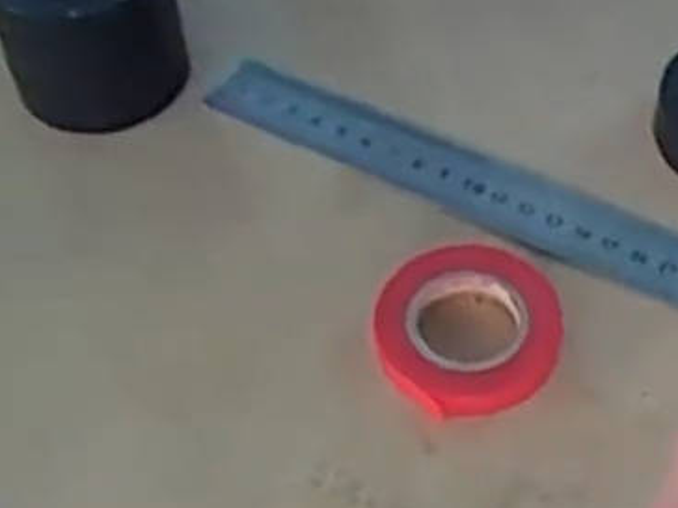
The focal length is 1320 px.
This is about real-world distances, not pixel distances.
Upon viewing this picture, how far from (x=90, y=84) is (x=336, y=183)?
0.288ft

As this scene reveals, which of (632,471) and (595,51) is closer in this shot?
(632,471)

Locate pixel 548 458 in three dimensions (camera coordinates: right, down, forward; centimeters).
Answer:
(6.1, 5.9, 37.6)

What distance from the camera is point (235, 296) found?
1.420 ft

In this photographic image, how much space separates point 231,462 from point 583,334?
0.11 meters

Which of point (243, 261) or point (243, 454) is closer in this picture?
point (243, 454)

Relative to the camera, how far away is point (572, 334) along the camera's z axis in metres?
0.40

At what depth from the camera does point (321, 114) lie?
46.5 centimetres

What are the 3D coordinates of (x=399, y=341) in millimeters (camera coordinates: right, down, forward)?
(18, 26, 398)

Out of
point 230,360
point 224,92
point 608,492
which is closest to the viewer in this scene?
point 608,492

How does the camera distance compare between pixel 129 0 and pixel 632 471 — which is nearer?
pixel 632 471

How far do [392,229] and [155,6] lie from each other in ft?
0.35

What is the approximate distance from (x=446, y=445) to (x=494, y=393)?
21 millimetres

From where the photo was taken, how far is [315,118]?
464 mm

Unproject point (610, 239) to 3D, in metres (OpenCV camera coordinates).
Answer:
(0.088, -0.005, 0.422)

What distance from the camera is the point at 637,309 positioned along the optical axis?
40.5 centimetres

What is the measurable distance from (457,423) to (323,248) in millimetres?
83

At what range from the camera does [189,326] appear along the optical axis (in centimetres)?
43.2

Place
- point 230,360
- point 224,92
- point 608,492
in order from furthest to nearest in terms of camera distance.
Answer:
1. point 224,92
2. point 230,360
3. point 608,492

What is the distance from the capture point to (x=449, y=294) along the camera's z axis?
1.346 ft

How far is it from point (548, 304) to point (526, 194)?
46 millimetres

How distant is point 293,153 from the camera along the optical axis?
458 millimetres

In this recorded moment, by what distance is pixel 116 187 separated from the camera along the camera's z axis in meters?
0.46
